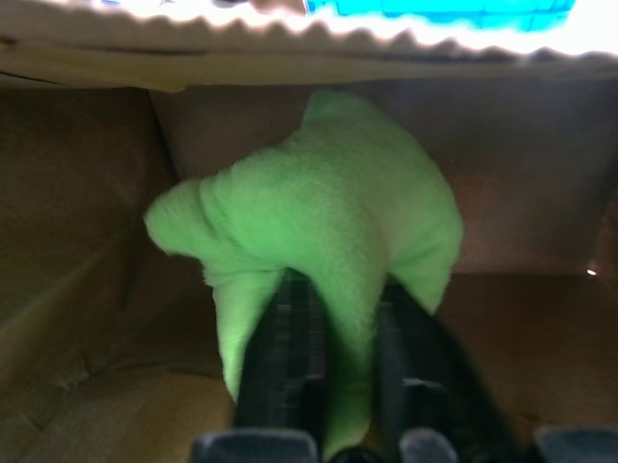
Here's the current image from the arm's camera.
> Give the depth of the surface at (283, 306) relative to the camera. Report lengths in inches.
2.9
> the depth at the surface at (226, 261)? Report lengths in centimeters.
9.8
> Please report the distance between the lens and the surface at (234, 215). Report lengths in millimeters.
92
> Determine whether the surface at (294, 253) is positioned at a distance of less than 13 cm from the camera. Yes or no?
yes
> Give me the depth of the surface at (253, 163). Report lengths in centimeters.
9.3
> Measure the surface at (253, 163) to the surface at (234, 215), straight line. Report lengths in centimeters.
1.4
